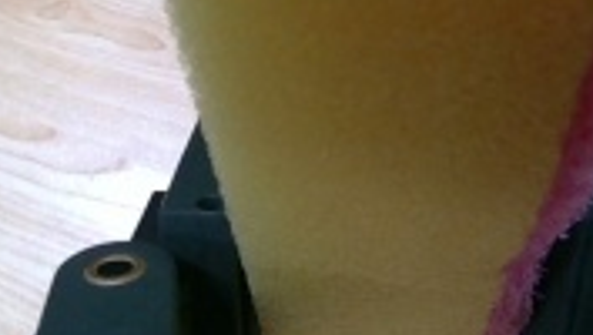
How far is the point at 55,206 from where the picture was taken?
258 mm

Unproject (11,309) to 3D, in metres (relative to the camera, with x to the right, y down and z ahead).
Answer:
(-0.090, 0.045, 0.235)

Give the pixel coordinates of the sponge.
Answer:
[400,15]

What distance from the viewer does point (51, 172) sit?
267mm

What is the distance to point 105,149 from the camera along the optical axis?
272 mm

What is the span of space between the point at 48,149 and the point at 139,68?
0.049m

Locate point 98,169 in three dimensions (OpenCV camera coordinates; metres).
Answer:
(-0.071, 0.000, 0.266)

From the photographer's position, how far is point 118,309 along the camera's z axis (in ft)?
0.218

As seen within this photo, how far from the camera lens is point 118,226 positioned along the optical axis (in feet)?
0.825

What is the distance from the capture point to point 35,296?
0.779 ft

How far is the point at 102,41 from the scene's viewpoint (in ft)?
1.007

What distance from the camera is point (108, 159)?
269 millimetres
